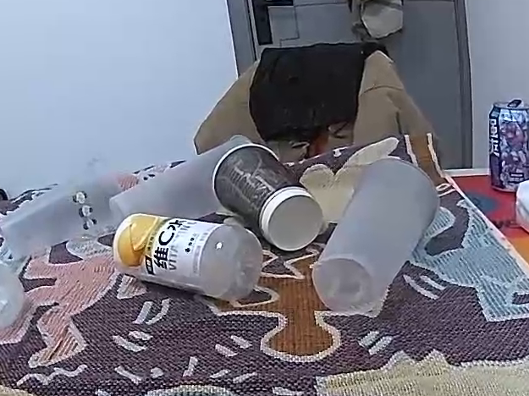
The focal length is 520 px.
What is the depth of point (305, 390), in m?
0.328
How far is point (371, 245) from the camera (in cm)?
39.2
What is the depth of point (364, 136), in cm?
102.9
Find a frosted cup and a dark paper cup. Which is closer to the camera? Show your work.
Frosted cup: at (395, 201), depth ≈ 42.9 cm
Dark paper cup: at (254, 182), depth ≈ 53.3 cm
Compare the depths: 42.9 < 53.3
Answer: frosted cup
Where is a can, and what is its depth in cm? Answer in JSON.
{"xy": [513, 121], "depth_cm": 54.7}
